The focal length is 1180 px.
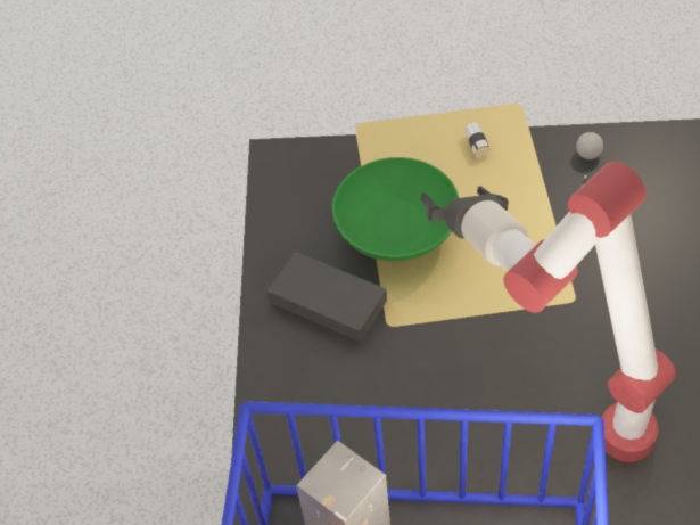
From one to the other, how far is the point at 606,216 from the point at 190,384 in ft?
4.371

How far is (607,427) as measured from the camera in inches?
56.85

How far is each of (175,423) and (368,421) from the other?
852 millimetres

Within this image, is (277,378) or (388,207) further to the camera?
(388,207)

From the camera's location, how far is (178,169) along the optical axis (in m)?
2.658

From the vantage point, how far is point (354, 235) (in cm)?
166.9

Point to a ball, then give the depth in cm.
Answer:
(590, 146), 171.4 cm

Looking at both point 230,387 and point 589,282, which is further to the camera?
point 230,387

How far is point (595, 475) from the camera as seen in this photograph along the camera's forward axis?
1210 millimetres

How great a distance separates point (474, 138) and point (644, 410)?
0.566m

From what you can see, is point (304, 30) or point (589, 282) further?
point (304, 30)

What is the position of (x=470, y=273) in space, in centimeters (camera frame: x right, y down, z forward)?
(16.8, 1.6, 163.5)

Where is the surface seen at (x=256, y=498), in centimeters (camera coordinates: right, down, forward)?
(-10.7, 27.0, 135.8)

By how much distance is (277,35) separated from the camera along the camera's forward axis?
2893 mm

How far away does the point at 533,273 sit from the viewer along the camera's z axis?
47.62 inches

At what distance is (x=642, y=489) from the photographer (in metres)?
1.431

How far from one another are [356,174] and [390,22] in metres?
1.290

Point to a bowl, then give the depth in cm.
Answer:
(393, 208), 170.6 cm

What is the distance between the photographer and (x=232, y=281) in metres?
2.465

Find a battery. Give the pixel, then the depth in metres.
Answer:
(477, 140), 1.745 metres
